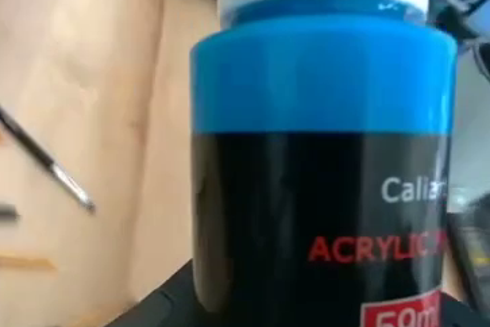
- Could you estimate how far the blue paint bottle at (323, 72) is from the fingertips of the gripper? No need to be exact. Don't use digits.
- six centimetres
